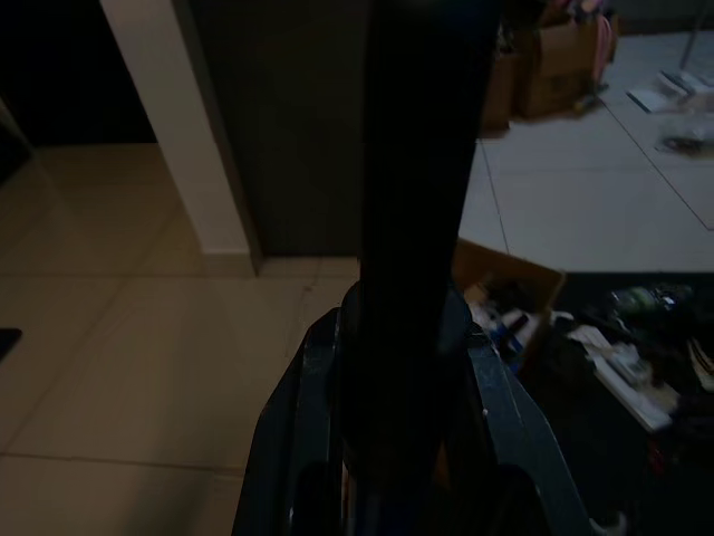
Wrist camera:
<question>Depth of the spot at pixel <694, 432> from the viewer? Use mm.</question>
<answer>737 mm.</answer>
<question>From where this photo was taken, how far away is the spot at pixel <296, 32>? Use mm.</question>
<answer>882 mm.</answer>
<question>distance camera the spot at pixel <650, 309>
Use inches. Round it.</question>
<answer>38 in.</answer>
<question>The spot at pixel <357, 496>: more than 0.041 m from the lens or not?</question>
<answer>Yes.</answer>
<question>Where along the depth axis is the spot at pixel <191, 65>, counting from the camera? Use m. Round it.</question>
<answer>0.88 m.</answer>
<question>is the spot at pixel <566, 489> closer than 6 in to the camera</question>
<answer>Yes.</answer>
